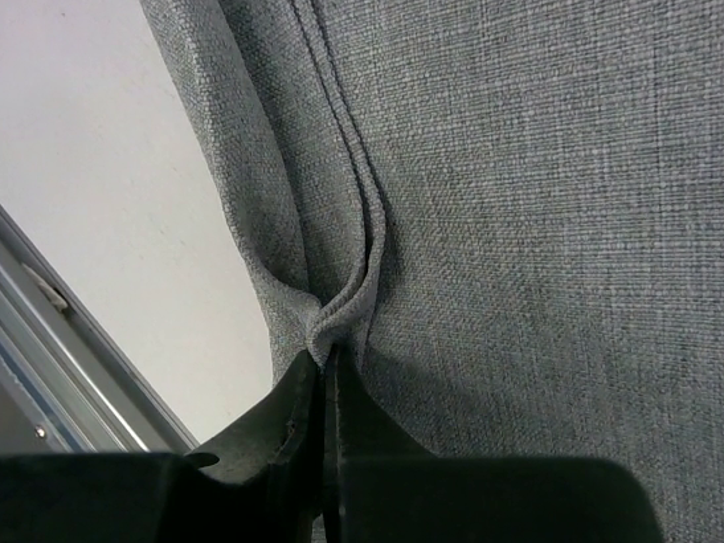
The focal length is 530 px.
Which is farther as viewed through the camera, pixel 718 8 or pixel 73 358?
pixel 73 358

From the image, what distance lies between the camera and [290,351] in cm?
15.1

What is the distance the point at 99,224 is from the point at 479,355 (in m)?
0.159

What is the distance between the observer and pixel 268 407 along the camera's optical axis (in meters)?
0.098

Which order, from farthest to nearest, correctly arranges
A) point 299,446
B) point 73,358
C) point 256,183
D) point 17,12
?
point 73,358, point 17,12, point 256,183, point 299,446

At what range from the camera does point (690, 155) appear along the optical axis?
90mm

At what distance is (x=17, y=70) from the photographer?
0.203 metres

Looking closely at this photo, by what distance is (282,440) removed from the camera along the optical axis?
0.081 meters

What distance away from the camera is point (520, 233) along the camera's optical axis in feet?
0.349

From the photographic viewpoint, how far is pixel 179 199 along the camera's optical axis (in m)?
0.171

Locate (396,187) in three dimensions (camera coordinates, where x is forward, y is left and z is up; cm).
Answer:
(12.0, -0.8, 1.9)

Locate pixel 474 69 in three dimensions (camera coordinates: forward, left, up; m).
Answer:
(0.104, -0.022, 0.039)

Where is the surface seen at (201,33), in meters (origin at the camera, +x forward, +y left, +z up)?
(0.132, 0.040, 0.060)

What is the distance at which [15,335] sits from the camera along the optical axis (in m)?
0.287

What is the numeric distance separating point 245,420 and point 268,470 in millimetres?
28

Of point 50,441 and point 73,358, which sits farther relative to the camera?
point 50,441

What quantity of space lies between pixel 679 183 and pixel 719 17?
0.083 ft

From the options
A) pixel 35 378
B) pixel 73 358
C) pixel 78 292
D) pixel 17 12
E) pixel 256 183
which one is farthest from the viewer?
pixel 35 378

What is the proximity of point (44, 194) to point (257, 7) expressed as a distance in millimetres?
147

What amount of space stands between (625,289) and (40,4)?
206 millimetres

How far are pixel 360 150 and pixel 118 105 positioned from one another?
10.1 centimetres

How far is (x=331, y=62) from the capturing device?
0.395 ft

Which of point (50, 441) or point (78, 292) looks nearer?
point (78, 292)
